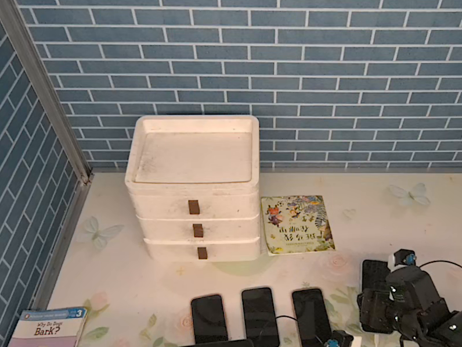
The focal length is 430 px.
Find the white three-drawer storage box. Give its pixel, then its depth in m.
(192, 182), 0.864 m
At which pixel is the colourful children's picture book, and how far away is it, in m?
(295, 224), 1.112 m
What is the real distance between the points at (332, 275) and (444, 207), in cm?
38.8
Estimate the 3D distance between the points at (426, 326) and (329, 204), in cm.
55.8
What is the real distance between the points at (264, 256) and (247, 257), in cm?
4.2
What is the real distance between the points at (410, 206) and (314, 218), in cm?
27.0
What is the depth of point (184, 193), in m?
0.863
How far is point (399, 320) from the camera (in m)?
0.719
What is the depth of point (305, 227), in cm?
110.4
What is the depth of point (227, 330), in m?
0.917
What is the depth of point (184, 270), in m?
1.018
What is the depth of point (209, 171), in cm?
89.5
